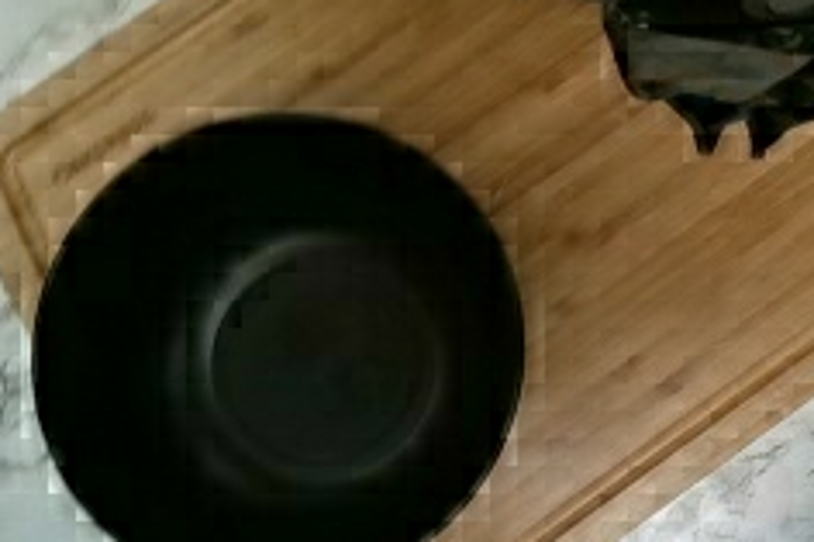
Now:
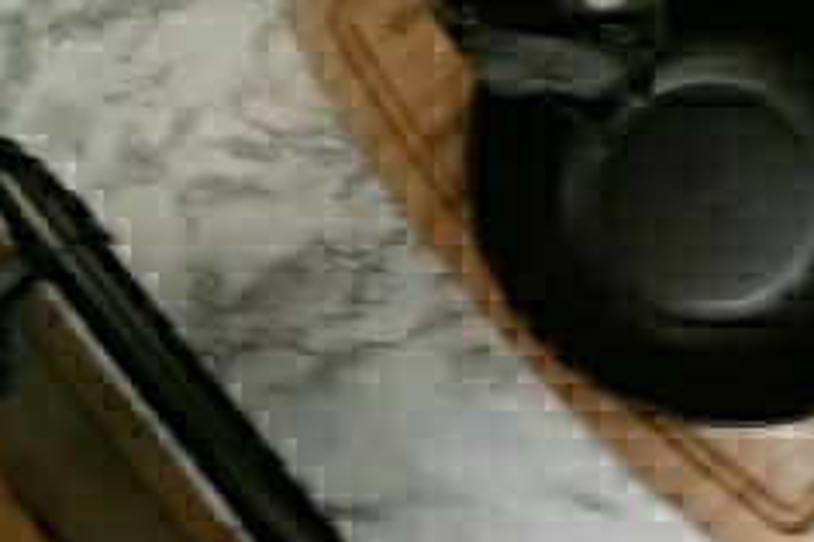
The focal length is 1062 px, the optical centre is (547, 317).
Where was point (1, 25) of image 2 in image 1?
out of view
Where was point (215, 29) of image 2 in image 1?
out of view
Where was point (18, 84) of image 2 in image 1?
out of view
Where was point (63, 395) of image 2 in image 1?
out of view
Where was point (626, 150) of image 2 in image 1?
[246, 309]
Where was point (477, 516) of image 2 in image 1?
out of view
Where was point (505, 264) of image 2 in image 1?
[69, 418]
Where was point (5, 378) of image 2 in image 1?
out of view
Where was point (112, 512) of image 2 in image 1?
out of view
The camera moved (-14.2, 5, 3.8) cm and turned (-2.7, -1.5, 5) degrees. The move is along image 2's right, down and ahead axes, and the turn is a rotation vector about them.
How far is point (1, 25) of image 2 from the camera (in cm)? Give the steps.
In image 1: out of view, so can't triangulate
Depth ≈ 44.8 cm
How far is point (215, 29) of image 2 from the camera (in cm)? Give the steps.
In image 1: out of view, so can't triangulate
Depth ≈ 43.9 cm
